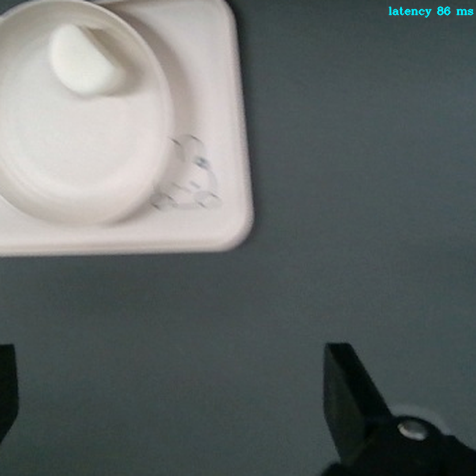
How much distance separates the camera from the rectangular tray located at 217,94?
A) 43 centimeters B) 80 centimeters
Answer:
A) 43 centimeters
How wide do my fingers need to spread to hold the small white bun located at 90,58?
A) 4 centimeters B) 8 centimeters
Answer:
A) 4 centimeters
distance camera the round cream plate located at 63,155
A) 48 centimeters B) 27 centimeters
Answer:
A) 48 centimeters
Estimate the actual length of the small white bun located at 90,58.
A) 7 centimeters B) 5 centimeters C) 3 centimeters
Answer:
A) 7 centimeters
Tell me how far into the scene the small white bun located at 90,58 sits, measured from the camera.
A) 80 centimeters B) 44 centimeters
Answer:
B) 44 centimeters
